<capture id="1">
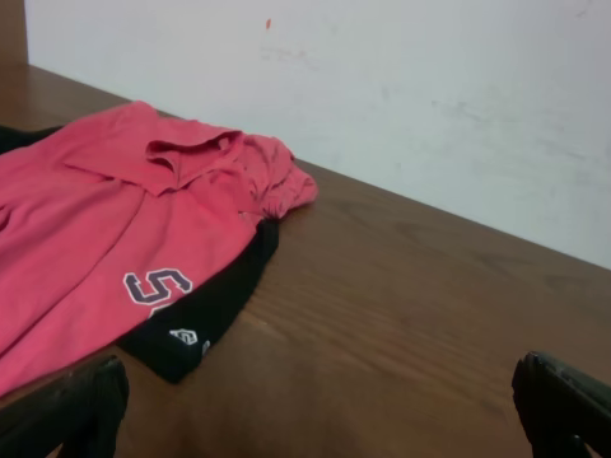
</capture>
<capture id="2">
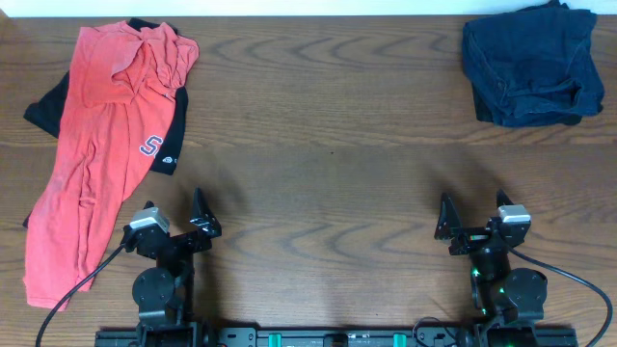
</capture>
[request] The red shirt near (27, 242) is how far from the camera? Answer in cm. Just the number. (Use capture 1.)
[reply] 29.0
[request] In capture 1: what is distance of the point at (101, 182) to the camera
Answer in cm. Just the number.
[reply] 39.2
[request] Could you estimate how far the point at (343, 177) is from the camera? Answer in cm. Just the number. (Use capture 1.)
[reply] 62.2
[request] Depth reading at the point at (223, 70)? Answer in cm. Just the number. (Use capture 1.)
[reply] 60.1
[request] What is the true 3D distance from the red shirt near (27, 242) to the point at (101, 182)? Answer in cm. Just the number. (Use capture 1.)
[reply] 11.5
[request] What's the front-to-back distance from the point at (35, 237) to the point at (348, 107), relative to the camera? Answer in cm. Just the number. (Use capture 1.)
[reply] 28.9
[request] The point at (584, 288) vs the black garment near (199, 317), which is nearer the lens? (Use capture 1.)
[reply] black garment near (199, 317)
